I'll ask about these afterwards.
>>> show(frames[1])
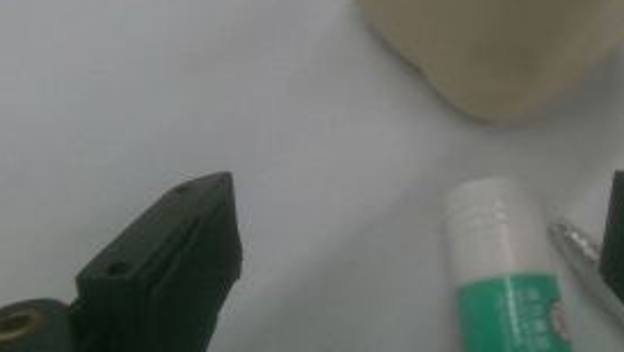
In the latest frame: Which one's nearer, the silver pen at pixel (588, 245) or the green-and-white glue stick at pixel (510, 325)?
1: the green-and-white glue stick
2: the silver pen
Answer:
1
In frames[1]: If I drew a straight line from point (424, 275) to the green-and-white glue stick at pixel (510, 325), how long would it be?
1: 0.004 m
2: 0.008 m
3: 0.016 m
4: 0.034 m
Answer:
4
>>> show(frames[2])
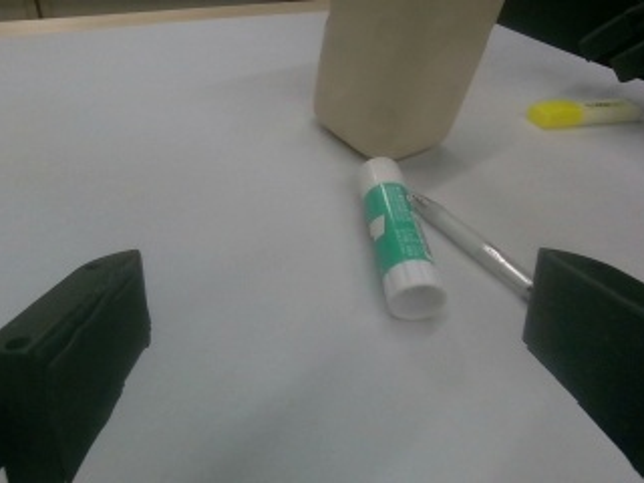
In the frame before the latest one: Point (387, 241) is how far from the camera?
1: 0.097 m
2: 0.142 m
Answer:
2
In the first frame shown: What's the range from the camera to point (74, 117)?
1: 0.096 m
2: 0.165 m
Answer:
2
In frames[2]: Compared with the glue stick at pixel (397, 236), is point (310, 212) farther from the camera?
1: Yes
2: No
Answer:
1
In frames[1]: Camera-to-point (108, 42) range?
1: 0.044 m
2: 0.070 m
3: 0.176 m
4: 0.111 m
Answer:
3
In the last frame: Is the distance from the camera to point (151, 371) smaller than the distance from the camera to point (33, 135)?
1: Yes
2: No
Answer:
1
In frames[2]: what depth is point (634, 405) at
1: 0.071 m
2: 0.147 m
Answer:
1
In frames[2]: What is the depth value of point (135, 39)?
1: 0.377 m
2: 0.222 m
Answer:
1
